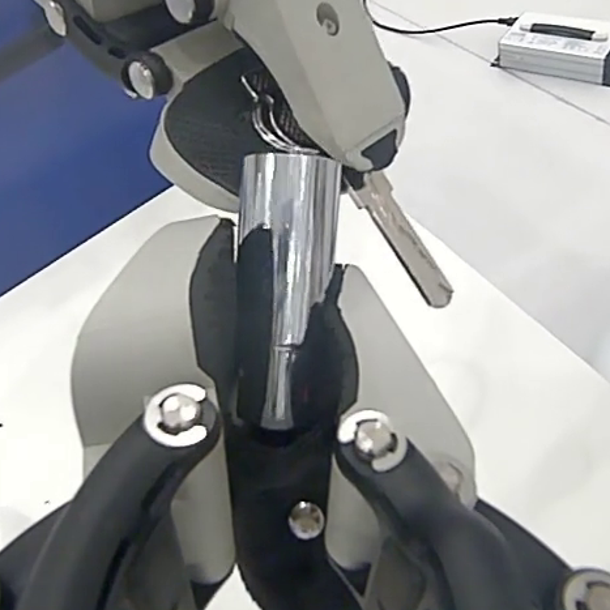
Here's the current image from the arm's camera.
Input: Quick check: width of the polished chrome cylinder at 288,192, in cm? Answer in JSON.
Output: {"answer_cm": 1.5}
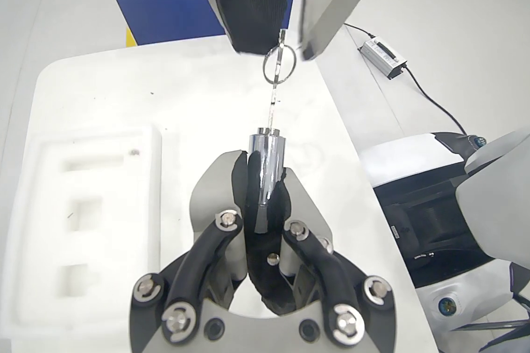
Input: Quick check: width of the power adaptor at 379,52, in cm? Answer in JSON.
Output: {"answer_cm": 15.0}
